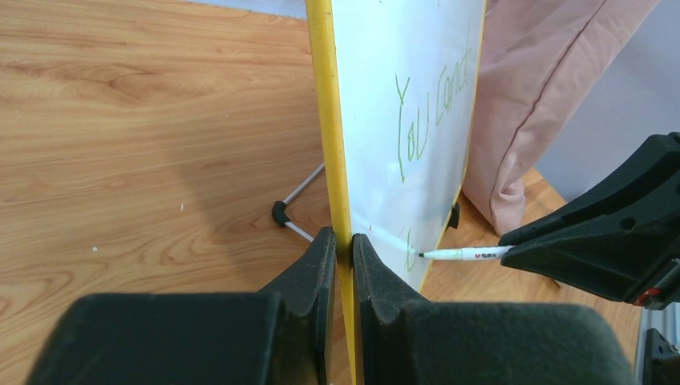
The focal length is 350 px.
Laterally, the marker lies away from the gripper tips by 0.093 meters right.
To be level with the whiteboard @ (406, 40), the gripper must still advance 0.072 meters.
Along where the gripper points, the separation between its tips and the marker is 0.055 meters.
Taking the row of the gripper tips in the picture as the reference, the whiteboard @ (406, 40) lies above it.
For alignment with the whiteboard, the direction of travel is right.
